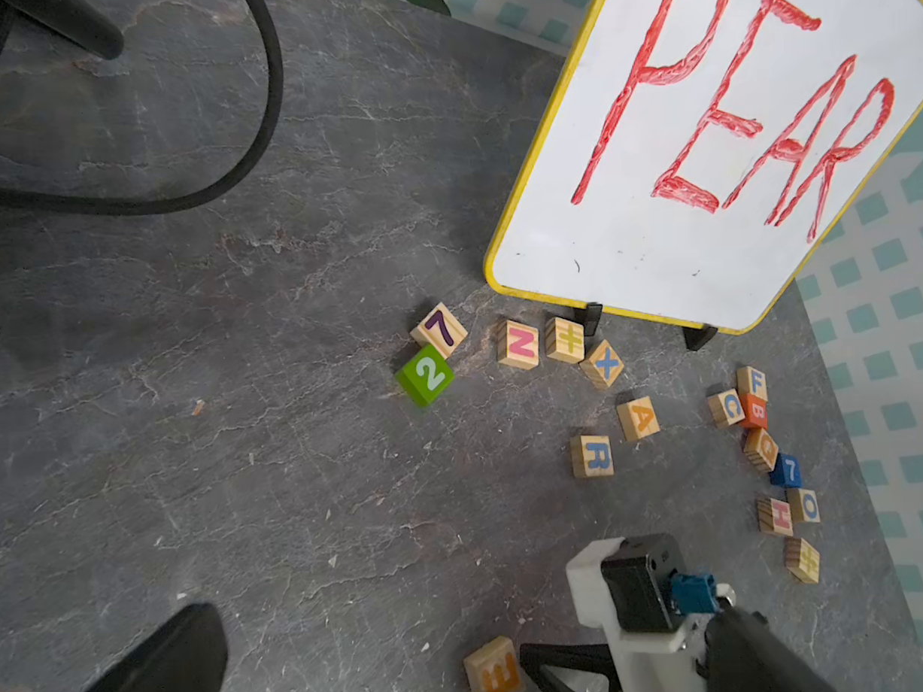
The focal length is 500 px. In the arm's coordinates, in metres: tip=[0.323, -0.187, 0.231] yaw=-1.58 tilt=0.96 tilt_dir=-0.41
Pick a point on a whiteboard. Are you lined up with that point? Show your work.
Whiteboard: at (669, 227)
Spot straight below the gripper: (263, 593)
Offset right in the picture ≈ 0.260 m
Offset up in the picture ≈ 0.251 m
Picture right, in the arm's axes = (cos(yaw), sin(yaw)) = (cos(-1.58), sin(-1.58)) = (-0.009, -1.000)
Picture up, in the arm's axes = (-sin(yaw), cos(yaw)) = (1.000, -0.009)
Move = offset right × picture right + offset up × picture up = 0.260 × (-0.009, -1.000) + 0.251 × (1.000, -0.009) = (0.249, -0.262) m
Target = tip + move = (0.323, -0.187) + (0.249, -0.262) = (0.572, -0.449) m
Distance to move = √(0.249² + (-0.262)²) = 0.361 m
Lined up (within 0.02 m)? 0.361 ≥ 0.02, so no
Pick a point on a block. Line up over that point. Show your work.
Block: at (428, 374)
Spot straight below the gripper: (263, 593)
Offset right in the picture ≈ 0.086 m
Offset up in the picture ≈ 0.127 m
Picture right, in the arm's axes = (cos(yaw), sin(yaw)) = (cos(-1.58), sin(-1.58)) = (-0.009, -1.000)
Picture up, in the arm's axes = (-sin(yaw), cos(yaw)) = (1.000, -0.009)
Move = offset right × picture right + offset up × picture up = 0.086 × (-0.009, -1.000) + 0.127 × (1.000, -0.009) = (0.126, -0.087) m
Target = tip + move = (0.323, -0.187) + (0.126, -0.087) = (0.449, -0.274) m
Distance to move = √(0.126² + (-0.087)²) = 0.153 m
Already lined up (within 0.02 m)? 0.153 ≥ 0.02, so no
